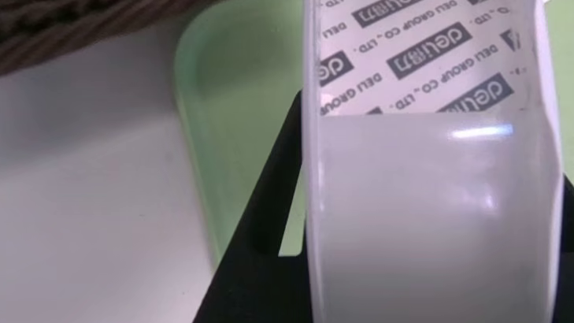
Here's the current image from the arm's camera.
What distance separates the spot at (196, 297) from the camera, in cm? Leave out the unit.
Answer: 26.0
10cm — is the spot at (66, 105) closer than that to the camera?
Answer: Nope.
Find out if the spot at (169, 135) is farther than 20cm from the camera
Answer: Yep.
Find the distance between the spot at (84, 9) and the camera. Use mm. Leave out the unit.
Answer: 174
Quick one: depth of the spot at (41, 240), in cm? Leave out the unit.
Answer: 26.8
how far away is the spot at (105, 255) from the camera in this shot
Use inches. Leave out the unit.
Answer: 10.4
